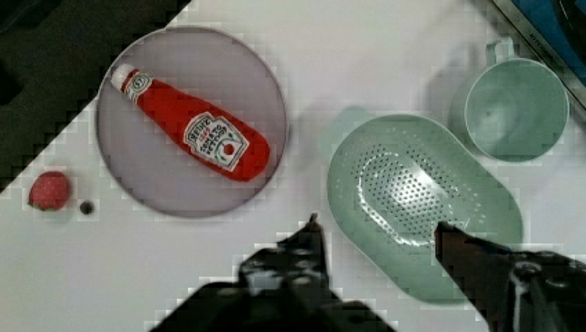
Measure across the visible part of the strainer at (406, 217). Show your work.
True span ≈ 17.5 cm
Opposite edges: (367, 257), (471, 153)
Span in pixels = sqrt((471 - 367)^2 + (257 - 153)^2) = 147 px
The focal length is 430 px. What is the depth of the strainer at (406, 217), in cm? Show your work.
Depth = focal length * true span / span in pixels = 430 * 17.5 / 147 = 51.2 cm
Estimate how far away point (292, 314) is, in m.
0.10
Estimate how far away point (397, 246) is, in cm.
54.1
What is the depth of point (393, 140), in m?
0.53
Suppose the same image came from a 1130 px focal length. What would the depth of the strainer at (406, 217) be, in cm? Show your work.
Depth = focal length * true span / span in pixels = 1130 * 17.5 / 147 = 134.5 cm
